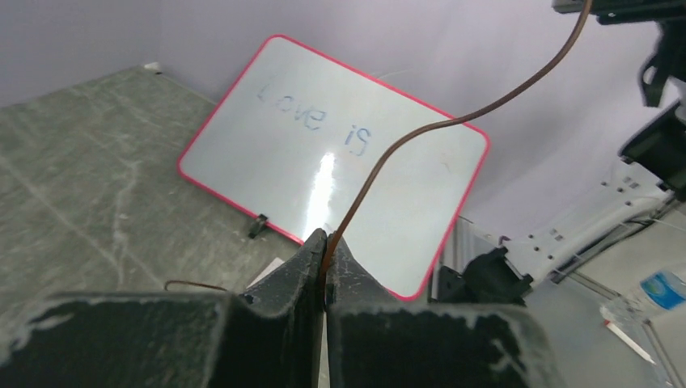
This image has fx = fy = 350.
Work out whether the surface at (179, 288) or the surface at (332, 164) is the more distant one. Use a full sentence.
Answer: Between the surface at (179, 288) and the surface at (332, 164), the more distant from the lens is the surface at (332, 164).
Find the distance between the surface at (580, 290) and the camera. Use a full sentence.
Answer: The distance between the lens and the surface at (580, 290) is 784 millimetres.
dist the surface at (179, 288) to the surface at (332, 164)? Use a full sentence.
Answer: From the surface at (179, 288) to the surface at (332, 164) it is 271 millimetres.
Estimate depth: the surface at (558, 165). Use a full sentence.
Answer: The distance from the camera to the surface at (558, 165) is 668 millimetres.
